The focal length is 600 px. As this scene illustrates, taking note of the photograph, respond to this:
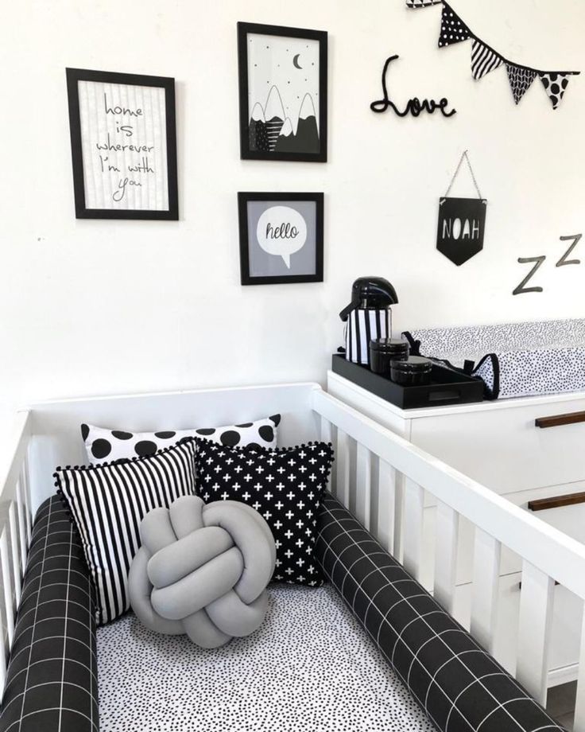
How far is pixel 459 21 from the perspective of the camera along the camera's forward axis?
1723 millimetres

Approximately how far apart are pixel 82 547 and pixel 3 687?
12.9 inches

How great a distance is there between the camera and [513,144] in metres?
1.86

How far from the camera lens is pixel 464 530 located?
1.46 m

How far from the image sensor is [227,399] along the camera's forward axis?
1.65 meters

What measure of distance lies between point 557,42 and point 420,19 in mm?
482

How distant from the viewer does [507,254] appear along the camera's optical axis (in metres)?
1.92

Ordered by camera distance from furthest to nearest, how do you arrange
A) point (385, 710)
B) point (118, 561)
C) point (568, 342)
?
point (568, 342) > point (118, 561) > point (385, 710)

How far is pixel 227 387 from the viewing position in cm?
167

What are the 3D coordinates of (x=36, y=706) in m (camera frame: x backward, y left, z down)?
(-0.85, 0.36, 0.48)

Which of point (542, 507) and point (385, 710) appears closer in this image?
point (385, 710)

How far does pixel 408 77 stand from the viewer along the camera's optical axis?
1704 millimetres

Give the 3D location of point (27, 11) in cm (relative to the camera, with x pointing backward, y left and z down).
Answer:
(-138, 61, -81)

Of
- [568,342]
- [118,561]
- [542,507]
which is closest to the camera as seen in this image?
[118,561]

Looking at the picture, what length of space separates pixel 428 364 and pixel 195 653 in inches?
31.1

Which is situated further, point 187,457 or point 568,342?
point 568,342

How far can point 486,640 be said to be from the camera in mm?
1060

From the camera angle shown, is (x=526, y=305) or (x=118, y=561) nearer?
(x=118, y=561)

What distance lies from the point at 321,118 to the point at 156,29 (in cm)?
47

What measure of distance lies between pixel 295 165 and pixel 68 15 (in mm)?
642

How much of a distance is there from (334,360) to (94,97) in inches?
35.9

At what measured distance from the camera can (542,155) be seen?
6.23 ft

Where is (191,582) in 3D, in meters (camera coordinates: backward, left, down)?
(-1.07, 0.18, 0.38)
